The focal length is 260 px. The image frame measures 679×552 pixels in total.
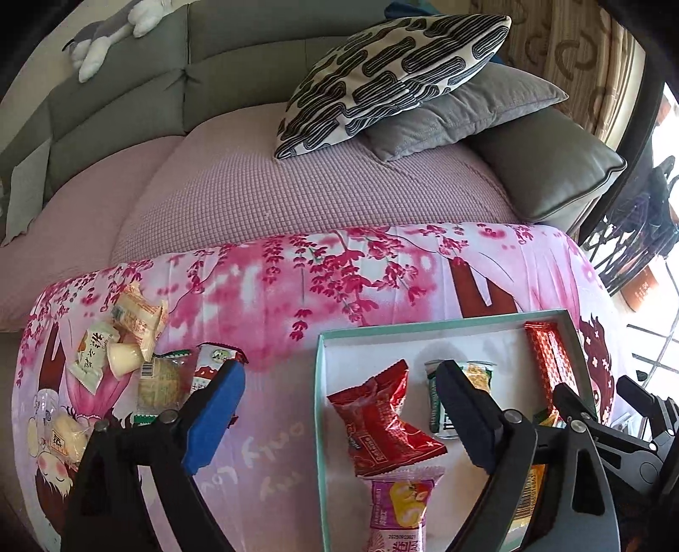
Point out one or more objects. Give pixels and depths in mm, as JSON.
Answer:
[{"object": "green-and-white packet", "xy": [480, 374], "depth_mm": 194}, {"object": "long red patterned packet", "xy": [550, 361], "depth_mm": 199}, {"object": "red crinkled packet", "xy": [382, 421], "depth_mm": 155}, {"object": "purple packet", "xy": [401, 510], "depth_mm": 130}, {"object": "patterned pillow", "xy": [395, 77], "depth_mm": 258}]

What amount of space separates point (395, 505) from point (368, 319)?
17.0cm

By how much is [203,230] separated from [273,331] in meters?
0.194

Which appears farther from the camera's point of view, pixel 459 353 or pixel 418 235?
pixel 418 235

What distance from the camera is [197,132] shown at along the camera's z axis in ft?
1.771

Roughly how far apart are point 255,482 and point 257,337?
137mm

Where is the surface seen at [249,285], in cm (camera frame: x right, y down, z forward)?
(-9.5, -0.7, 26.8)

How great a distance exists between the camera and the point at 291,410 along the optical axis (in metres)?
0.207

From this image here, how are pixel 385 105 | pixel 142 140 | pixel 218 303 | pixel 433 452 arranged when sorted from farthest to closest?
pixel 142 140 > pixel 385 105 > pixel 218 303 > pixel 433 452

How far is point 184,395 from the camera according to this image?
19.1 centimetres

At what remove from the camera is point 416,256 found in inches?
11.20

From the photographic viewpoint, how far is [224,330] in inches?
9.57

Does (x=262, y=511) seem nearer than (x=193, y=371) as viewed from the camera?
Yes

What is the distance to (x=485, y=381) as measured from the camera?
0.625 ft

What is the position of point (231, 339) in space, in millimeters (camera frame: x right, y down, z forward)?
(-105, 46, 239)

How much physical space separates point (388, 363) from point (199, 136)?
68.0cm

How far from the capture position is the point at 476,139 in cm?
40.0

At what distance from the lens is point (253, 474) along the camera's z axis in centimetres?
17.4
